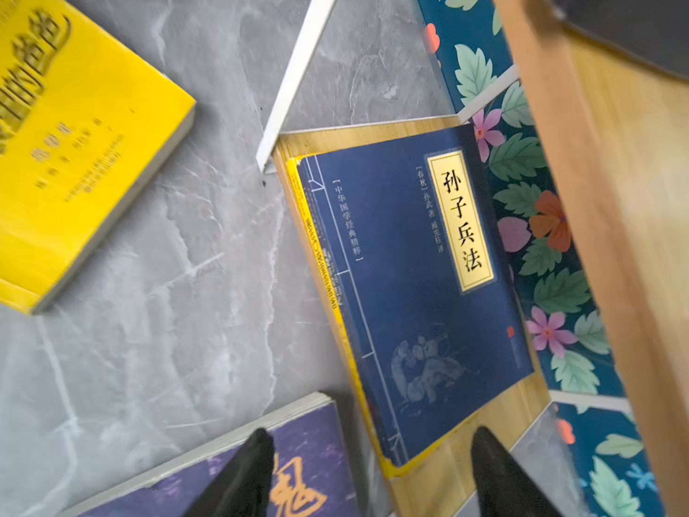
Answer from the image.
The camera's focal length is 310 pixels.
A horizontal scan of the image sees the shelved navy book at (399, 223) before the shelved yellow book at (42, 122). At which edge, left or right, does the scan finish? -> left
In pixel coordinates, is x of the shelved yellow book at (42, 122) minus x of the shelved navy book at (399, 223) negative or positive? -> negative
